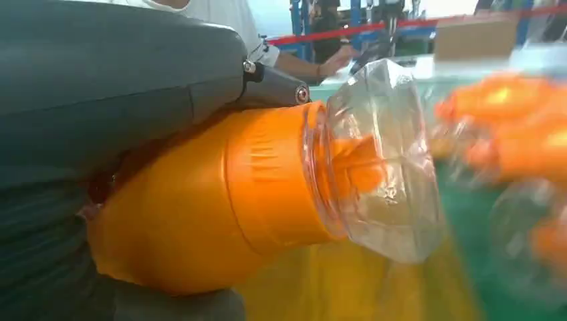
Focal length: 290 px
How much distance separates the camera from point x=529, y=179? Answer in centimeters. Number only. 21.5
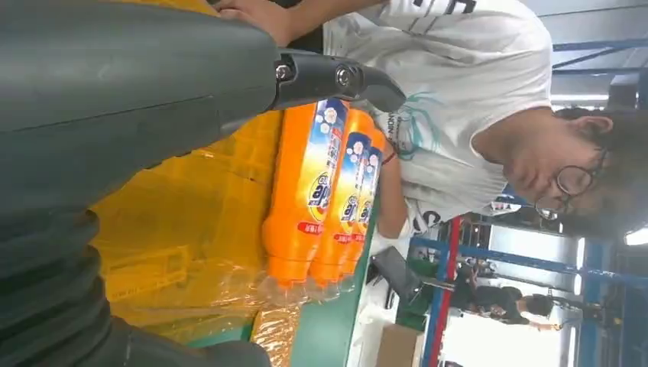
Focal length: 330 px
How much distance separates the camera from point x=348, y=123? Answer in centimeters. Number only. 45.3
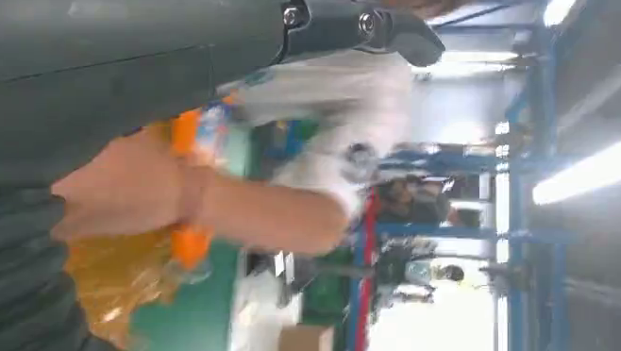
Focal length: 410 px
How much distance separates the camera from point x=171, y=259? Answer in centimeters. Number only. 61.0
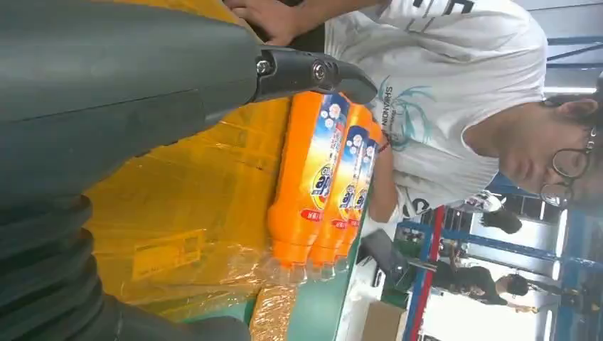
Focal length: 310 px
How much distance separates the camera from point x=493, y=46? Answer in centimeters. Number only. 53.9
